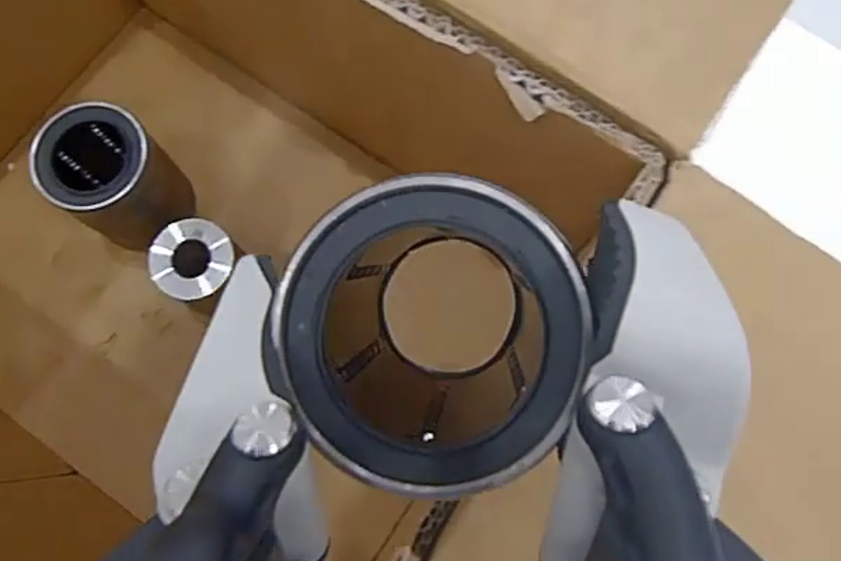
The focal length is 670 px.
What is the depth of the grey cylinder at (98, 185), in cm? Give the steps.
Physical size ≈ 4.6 cm
Edges: (68, 213), (150, 140)
Size in pixels = √((150 - 68)² + (213 - 140)²) = 110 px
Distance = focal length · physical size / size in pixels = 670 · 4.6 / 110 = 28.0 cm
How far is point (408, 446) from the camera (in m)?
0.101
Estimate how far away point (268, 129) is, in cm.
36.7
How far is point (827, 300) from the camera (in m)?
0.198
